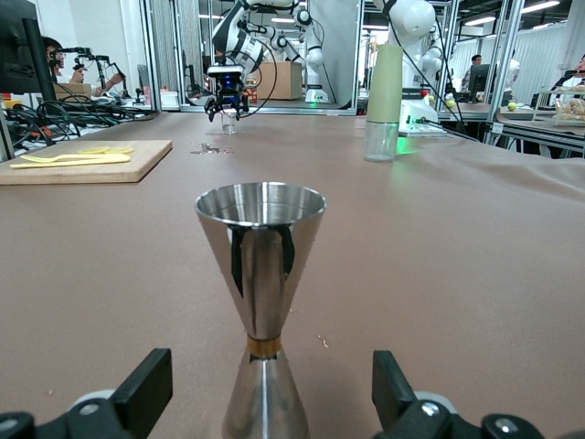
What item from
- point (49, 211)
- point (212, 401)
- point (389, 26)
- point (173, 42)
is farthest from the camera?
point (173, 42)

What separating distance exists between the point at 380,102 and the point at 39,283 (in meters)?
0.657

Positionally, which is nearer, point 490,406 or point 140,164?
point 490,406

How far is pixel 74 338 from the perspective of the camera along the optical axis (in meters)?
0.224

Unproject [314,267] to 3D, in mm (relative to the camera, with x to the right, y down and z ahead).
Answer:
(17, 40, 322)

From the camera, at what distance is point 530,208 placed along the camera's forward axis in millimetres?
495

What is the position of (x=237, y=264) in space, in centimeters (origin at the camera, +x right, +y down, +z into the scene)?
(-1.9, 1.4, 11.8)

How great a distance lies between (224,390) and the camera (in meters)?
0.190

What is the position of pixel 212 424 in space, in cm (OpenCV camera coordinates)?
(-4.0, 9.8, 17.0)

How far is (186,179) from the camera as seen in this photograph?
597 mm

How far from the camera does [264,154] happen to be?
0.829m

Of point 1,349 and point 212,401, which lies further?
point 1,349

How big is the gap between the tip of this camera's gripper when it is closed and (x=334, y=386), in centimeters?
5.2

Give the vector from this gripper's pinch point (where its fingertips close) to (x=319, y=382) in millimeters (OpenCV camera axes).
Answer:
(24, 27, 33)

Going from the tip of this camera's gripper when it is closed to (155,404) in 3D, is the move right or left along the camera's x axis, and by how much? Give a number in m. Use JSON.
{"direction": "left", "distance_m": 0.043}

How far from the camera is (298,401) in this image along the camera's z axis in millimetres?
169

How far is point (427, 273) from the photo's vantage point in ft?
1.045

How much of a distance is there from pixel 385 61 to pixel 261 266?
70.3 centimetres

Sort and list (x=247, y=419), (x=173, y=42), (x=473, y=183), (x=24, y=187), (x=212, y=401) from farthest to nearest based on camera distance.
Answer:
(x=173, y=42) > (x=473, y=183) > (x=24, y=187) > (x=212, y=401) > (x=247, y=419)

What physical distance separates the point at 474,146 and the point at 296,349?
3.231ft

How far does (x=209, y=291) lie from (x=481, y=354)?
0.642 ft

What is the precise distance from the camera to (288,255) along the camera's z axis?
118 mm

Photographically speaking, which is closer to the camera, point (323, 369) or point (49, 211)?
point (323, 369)

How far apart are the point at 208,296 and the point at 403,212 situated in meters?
0.297

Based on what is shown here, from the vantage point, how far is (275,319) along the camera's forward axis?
0.137m

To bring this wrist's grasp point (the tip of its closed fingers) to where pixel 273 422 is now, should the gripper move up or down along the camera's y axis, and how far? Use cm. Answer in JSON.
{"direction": "down", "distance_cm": 2.6}

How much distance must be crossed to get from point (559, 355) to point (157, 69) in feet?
6.251
